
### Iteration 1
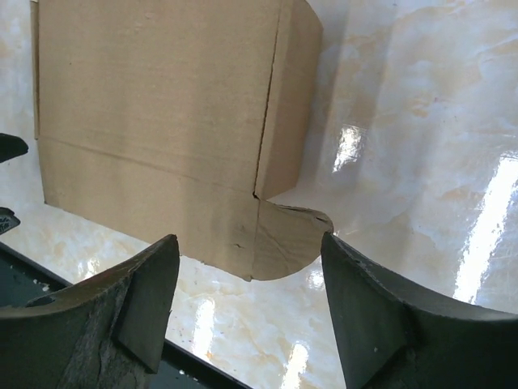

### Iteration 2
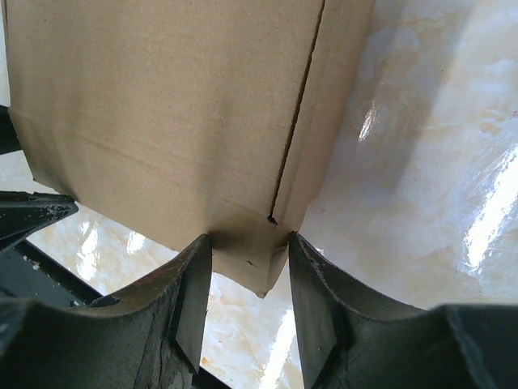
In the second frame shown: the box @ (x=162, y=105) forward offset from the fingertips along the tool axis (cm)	4
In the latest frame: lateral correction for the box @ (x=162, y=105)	left
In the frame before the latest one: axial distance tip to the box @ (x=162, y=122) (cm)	6
